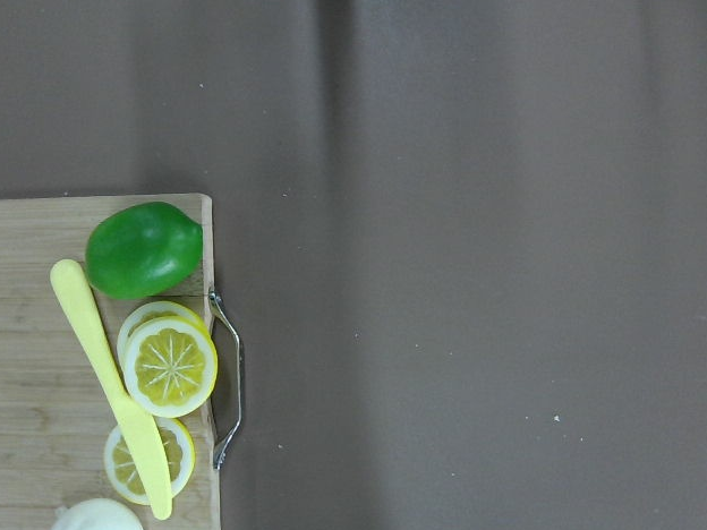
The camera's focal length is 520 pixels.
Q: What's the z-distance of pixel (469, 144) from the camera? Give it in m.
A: Approx. 0.330 m.
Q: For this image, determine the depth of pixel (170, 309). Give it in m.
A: Approx. 0.322 m.
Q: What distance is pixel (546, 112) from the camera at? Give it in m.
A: Approx. 0.326 m.
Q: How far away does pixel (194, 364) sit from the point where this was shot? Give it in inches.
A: Approx. 12.3 in.
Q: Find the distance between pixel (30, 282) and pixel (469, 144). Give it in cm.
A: Approx. 29.5 cm.
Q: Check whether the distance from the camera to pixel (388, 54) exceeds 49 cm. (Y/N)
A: N.
